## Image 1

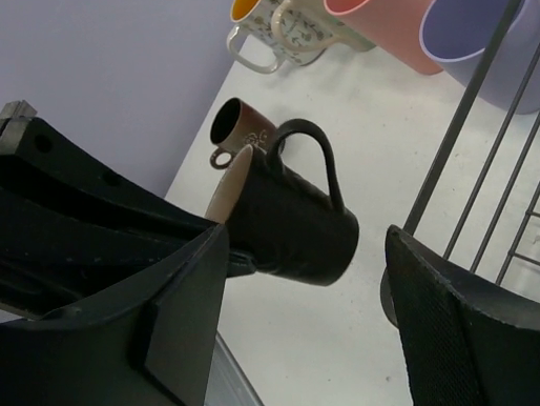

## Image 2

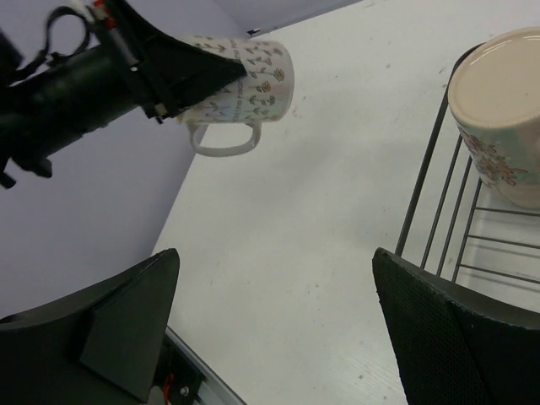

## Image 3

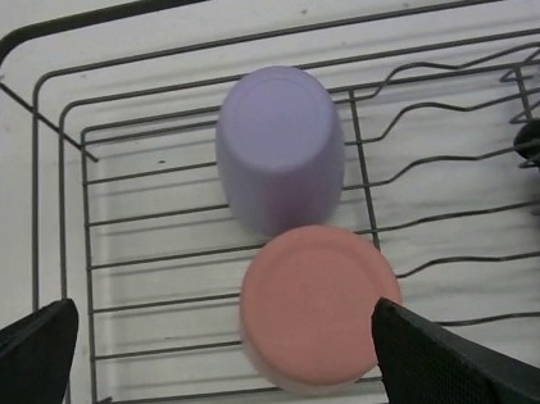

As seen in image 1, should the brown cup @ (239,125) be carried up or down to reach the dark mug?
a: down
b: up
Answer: a
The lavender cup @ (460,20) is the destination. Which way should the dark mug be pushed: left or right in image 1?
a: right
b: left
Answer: a
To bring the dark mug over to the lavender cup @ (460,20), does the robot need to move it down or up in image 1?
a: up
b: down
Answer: a
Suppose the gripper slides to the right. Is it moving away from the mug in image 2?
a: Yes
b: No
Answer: a
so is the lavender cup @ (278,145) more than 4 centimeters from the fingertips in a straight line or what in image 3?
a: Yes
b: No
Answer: a
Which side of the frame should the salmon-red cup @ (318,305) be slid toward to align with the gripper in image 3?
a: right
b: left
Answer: b
